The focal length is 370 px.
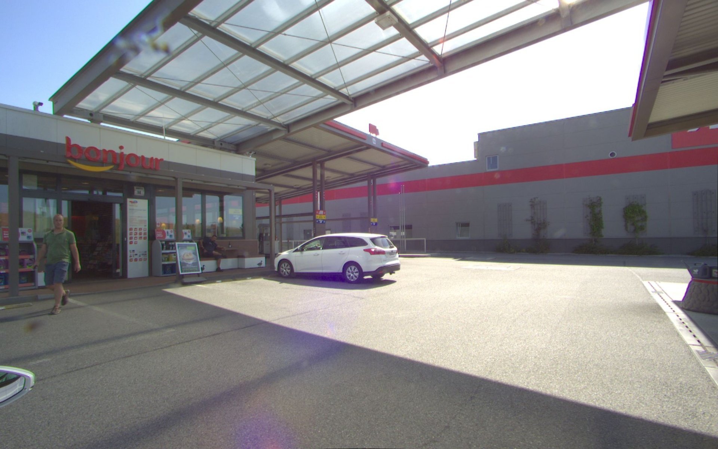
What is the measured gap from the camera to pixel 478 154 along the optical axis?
97.5ft

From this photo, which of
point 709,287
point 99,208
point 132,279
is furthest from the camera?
point 99,208

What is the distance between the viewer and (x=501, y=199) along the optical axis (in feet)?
92.3

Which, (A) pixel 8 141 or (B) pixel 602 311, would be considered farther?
(A) pixel 8 141

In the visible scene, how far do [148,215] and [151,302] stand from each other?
4.97 m

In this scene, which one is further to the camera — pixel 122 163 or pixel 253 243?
pixel 253 243

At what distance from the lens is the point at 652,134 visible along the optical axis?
11.8m

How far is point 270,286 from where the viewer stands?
10.3 meters

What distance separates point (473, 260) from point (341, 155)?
9798 millimetres

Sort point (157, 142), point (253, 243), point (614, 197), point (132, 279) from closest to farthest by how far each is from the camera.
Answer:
point (132, 279)
point (157, 142)
point (253, 243)
point (614, 197)

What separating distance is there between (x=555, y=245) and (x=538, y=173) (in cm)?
513

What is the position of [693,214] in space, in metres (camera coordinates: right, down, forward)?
(19.94, -0.96, 21.92)

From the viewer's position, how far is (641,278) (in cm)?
1281

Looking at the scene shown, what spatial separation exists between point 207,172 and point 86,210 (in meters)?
8.01

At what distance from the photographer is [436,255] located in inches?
979

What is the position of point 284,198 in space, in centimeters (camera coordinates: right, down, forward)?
(-684, -284, 3353)

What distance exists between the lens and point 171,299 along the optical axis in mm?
8189

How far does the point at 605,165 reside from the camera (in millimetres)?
24419

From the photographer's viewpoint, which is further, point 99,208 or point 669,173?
point 669,173

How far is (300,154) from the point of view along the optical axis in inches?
851

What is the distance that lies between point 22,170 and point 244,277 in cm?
589

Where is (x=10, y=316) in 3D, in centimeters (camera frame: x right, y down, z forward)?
(-613, 144, 645)

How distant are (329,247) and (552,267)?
37.5 ft
